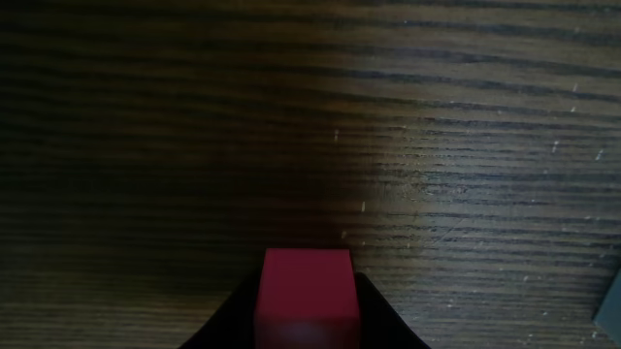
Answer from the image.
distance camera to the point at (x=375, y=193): 91 mm.
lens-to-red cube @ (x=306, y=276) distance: 86 mm.
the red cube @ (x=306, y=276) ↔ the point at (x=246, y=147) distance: 39 mm.
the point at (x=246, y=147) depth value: 86 mm.
